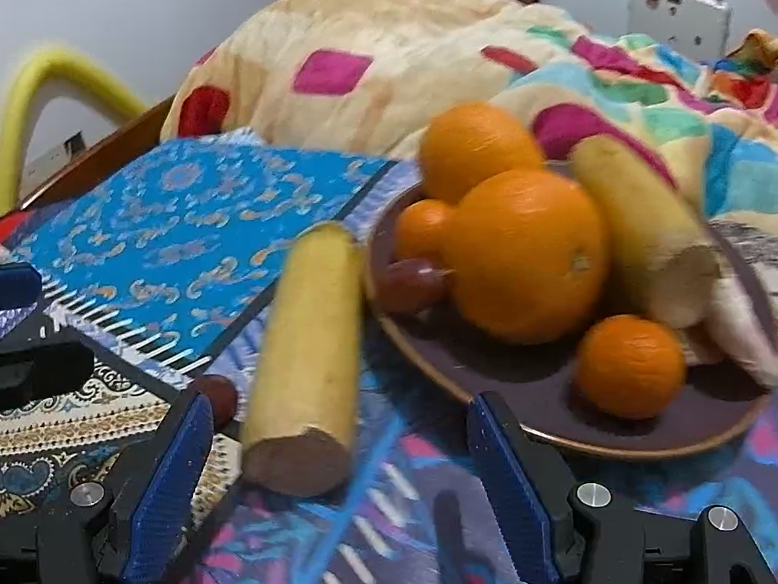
the loose yellow cylinder at (308, 348) physical width (cm):
3.3
camera depth of the grape at (404, 285) (cm):
16.1
spatial distance the grape at (404, 285) to the loose yellow cylinder at (308, 348) (cm):
4.0
